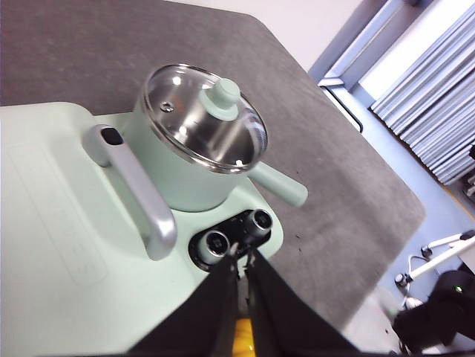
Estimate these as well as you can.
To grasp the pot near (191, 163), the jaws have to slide left.
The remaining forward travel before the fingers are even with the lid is 265 mm.
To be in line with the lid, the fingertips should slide 50 mm to the left.
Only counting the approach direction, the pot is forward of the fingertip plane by 216 mm.
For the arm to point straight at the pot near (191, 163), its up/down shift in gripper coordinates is 33 mm down.
